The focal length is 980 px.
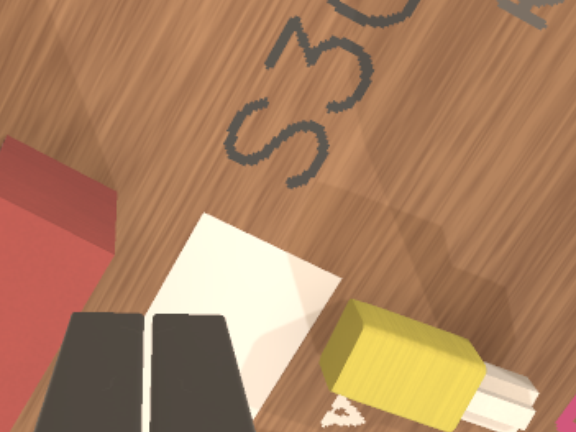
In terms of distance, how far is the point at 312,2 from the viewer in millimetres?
190

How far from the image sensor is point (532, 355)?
0.226 m

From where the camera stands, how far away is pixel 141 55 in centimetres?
18.9

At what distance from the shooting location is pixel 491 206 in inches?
8.33

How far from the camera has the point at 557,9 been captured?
0.198 meters

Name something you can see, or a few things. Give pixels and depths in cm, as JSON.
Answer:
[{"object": "plug", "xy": [422, 373], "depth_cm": 20.8}]

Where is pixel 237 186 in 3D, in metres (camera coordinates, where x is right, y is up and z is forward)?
(-0.010, 0.006, 0.202)

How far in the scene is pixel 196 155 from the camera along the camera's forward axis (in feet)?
0.649

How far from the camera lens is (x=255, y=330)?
214 millimetres

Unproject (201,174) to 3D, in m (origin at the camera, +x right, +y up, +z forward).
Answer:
(-0.018, 0.008, 0.200)

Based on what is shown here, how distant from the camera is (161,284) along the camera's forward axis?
20.7 cm
